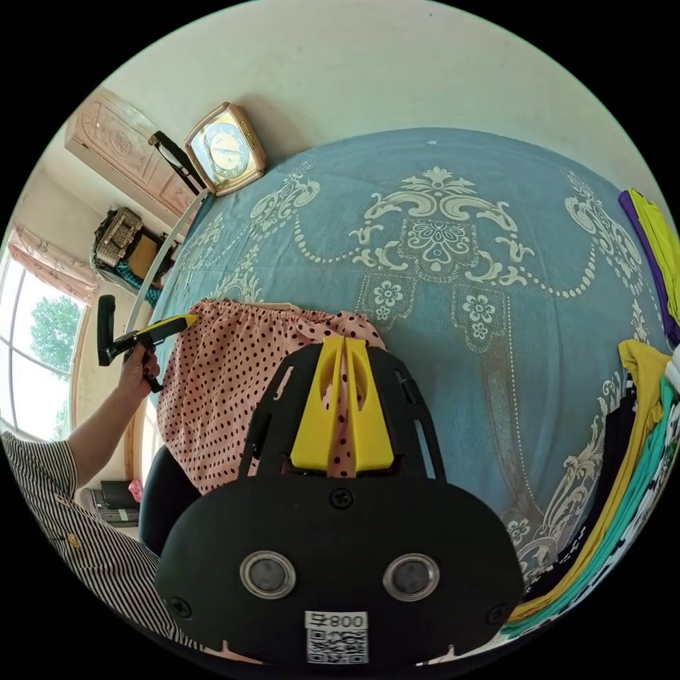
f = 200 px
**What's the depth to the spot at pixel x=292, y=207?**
38.0 cm.

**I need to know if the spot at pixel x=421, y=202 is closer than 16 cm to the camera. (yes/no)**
No.

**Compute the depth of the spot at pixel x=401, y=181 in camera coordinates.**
28.0 cm.

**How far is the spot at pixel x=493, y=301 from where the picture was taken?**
18.3 cm.

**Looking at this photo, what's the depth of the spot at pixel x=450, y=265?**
21.3 cm.

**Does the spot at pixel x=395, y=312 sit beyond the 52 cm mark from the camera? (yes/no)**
No.

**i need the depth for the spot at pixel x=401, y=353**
20.9 cm.

